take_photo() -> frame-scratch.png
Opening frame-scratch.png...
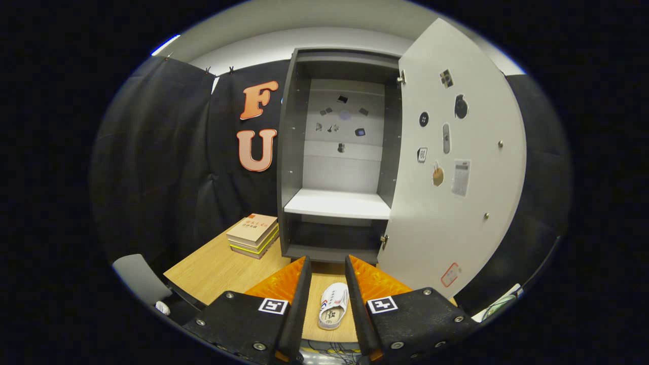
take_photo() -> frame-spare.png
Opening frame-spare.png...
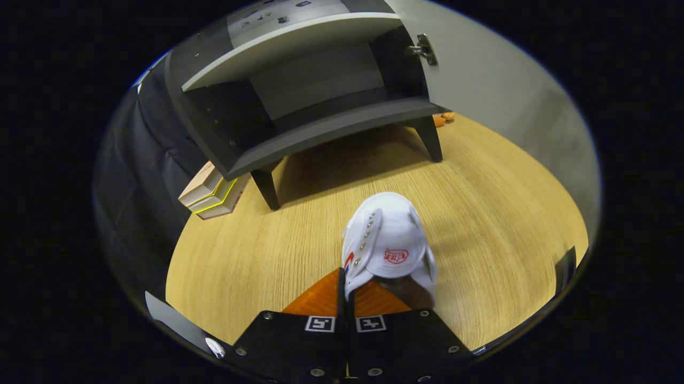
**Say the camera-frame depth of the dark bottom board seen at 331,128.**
It's roughly 218 mm from the lens.

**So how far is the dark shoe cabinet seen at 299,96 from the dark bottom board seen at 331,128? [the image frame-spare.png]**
The distance is about 299 mm.

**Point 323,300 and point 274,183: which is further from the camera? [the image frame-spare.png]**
Farther: point 274,183

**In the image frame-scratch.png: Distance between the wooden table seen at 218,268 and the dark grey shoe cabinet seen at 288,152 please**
Somewhere around 617 mm.

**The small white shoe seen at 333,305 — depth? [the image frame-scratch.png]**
Depth: 354 mm.

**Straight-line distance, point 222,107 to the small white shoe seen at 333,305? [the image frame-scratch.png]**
Estimated: 1417 mm.

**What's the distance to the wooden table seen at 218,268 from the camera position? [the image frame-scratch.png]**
Approximately 500 mm.

